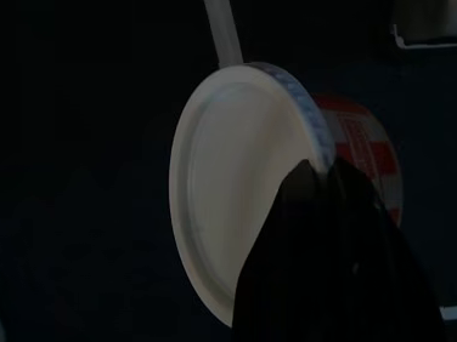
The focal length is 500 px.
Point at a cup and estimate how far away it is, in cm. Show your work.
Location: (238, 183)
Edge pixels: (172, 228), (368, 110)
Size in pixels = sqrt((368 - 172)^2 + (228 - 110)^2) = 229 px
Real size ≈ 7.8 cm
Distance from the camera = focal length * real size / size in pixels = 500 * 7.8 / 229 = 17.0 cm
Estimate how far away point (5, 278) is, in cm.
64.2
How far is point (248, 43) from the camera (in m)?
0.493
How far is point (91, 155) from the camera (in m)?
0.559
